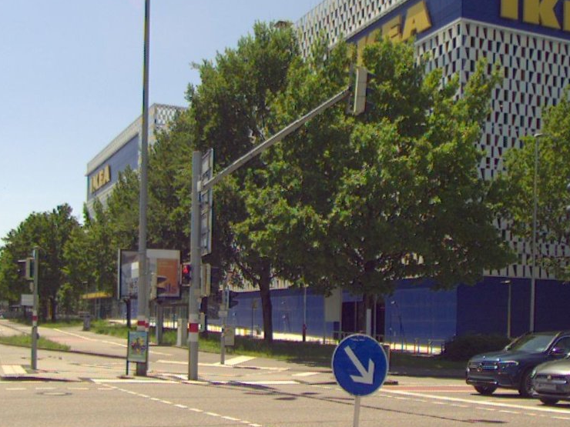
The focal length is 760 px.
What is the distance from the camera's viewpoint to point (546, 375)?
624 inches

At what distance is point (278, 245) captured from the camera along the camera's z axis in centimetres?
3747

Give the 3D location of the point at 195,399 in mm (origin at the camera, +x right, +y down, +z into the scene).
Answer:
(-1644, 3242, 13450)

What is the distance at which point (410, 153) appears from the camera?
110 feet

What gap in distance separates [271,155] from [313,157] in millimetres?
3796

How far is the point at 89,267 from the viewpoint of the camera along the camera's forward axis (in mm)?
76461

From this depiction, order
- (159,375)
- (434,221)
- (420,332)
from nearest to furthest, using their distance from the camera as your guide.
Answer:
(159,375), (434,221), (420,332)

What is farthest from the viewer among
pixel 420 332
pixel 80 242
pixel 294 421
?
pixel 80 242

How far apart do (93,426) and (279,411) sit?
11.8 feet

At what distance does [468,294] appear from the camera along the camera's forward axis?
5122 cm

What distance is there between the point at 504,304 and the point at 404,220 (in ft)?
42.6

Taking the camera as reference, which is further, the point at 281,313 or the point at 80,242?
the point at 281,313

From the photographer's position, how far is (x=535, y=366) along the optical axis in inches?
640

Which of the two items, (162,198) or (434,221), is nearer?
(434,221)

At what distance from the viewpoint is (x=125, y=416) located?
1057 centimetres

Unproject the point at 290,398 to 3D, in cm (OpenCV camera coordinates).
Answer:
(10, 344, 1440)

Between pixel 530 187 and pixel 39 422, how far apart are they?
1145 inches

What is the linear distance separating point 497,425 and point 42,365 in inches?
553

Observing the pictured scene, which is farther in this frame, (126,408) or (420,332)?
(420,332)

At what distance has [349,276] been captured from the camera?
3669cm

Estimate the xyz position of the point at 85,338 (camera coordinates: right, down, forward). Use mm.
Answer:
(-10923, 6573, 40439)

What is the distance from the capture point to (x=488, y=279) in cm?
5217

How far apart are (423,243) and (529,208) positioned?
511 centimetres
